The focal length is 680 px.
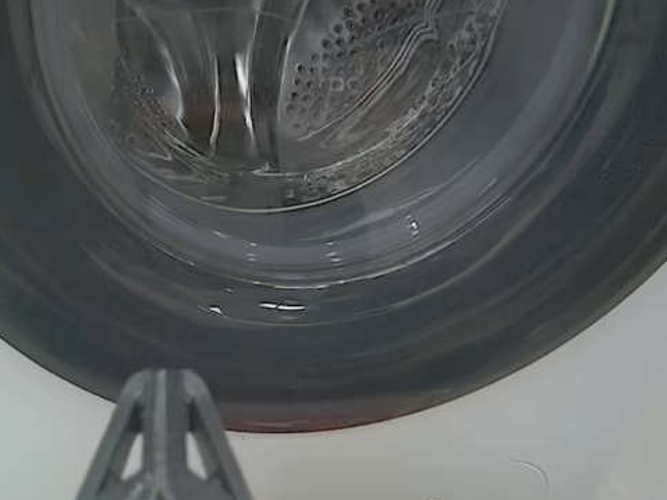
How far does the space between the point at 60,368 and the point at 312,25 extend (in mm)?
243

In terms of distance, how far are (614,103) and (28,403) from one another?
0.39 metres

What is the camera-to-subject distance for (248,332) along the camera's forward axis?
16.62 inches

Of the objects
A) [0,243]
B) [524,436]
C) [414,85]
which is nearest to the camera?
[0,243]

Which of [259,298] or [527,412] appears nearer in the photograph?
[259,298]

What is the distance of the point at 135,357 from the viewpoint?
39.6cm

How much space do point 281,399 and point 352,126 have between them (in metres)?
0.17

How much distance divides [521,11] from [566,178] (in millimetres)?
97

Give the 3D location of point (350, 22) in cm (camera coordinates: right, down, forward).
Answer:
(0.6, -12.5, 42.2)

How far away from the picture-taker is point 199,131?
41.8cm

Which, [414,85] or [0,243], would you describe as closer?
[0,243]

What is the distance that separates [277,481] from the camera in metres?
0.52

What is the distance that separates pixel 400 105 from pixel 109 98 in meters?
0.18

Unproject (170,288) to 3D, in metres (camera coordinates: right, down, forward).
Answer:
(-0.095, 0.021, 0.403)

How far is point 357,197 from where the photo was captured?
46.2cm

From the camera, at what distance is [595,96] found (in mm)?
442

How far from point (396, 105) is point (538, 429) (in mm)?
291

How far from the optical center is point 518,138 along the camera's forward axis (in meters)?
0.46

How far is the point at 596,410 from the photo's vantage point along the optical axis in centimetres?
59.3

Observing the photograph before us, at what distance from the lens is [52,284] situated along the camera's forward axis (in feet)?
1.21

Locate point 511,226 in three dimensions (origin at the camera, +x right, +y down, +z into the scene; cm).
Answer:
(10.4, -1.2, 46.1)

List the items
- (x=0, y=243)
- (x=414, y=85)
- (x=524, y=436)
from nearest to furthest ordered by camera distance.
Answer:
(x=0, y=243), (x=414, y=85), (x=524, y=436)

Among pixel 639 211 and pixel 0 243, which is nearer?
pixel 0 243
